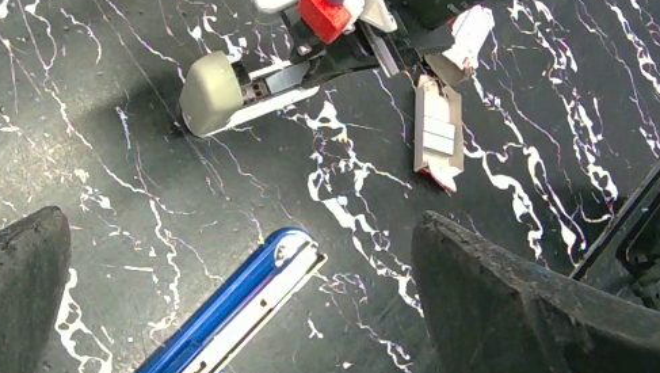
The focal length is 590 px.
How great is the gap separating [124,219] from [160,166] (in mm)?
41

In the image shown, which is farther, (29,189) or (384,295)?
(384,295)

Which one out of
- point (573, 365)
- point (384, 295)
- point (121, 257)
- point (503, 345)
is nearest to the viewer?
point (573, 365)

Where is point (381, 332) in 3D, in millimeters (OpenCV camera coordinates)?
(35, 103, 433)

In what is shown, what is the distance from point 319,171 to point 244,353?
13.4 centimetres

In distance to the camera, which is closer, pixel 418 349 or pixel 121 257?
pixel 121 257

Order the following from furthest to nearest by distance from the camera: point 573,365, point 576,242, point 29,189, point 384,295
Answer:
point 576,242 → point 384,295 → point 29,189 → point 573,365

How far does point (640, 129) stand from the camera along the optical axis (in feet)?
2.08

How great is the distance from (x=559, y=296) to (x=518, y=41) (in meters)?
0.50

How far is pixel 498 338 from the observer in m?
0.11

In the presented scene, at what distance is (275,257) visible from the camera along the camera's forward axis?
1.265 ft

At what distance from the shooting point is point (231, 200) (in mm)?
383

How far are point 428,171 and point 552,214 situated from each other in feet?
0.48

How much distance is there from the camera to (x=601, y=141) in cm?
59.7

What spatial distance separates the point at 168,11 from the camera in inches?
14.83

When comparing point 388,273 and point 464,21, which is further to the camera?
point 464,21

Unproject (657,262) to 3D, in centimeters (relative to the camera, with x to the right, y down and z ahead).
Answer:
(30.6, 7.0, 60.2)

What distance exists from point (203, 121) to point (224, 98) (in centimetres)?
2.6

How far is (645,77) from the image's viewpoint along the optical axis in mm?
653

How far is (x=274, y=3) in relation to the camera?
21.8 cm

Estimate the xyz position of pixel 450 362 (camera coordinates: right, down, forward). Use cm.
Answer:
(2.4, 3.6, 12.8)

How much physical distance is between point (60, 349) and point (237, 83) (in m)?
0.18

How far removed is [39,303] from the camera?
123mm
